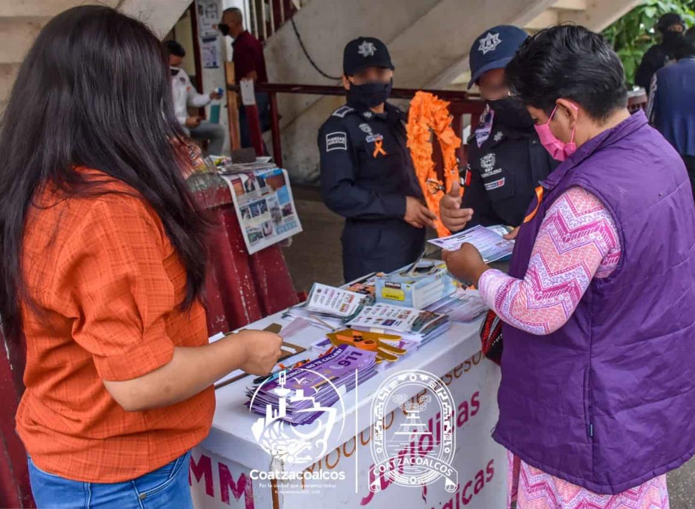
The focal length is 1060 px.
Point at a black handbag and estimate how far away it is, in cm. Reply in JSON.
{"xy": [491, 337], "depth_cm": 250.6}
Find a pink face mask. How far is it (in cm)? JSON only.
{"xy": [553, 142], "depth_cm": 222.5}
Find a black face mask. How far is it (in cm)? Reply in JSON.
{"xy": [368, 94], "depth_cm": 342.6}
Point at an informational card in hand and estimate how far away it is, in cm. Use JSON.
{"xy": [480, 242], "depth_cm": 263.1}
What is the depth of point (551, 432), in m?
2.221
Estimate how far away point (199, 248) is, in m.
1.952
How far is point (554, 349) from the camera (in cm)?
220.3
